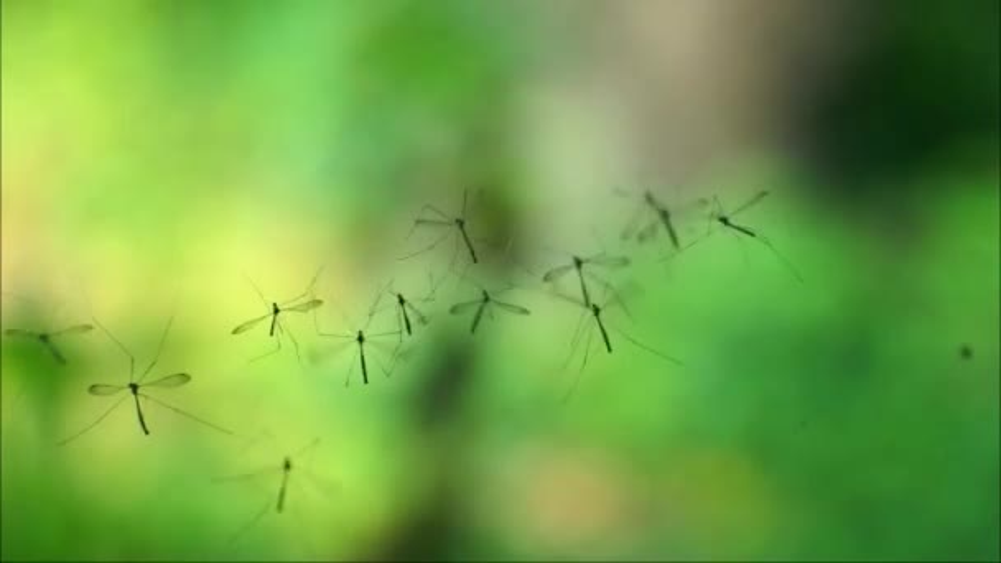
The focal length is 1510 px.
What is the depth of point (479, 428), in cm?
39.5
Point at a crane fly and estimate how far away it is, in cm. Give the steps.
Pixel: (139, 390)
Opposite edges: (88, 392), (190, 381)
Span in pixels = √((190 − 88)² + (392 − 381)²) = 103 px
Real span ≈ 2.7 cm
Depth = focal length × real span / span in pixels = 1510 × 2.7 / 103 = 39.6 cm
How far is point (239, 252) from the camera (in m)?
0.394
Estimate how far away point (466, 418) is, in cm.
39.5
